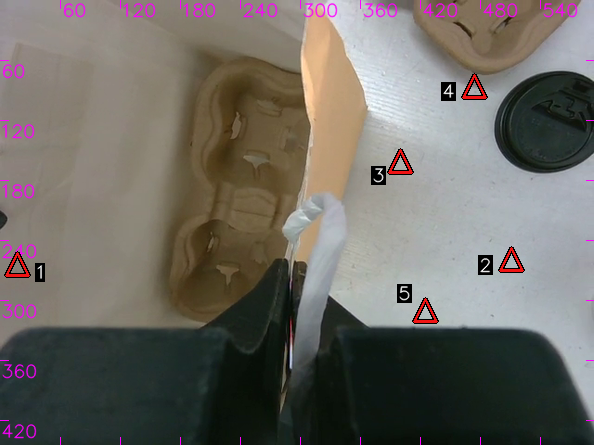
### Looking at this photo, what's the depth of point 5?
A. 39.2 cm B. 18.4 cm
A

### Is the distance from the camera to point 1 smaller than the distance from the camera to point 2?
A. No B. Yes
B

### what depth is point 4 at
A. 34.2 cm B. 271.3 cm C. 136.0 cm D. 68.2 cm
A

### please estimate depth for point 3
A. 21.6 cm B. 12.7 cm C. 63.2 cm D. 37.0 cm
D

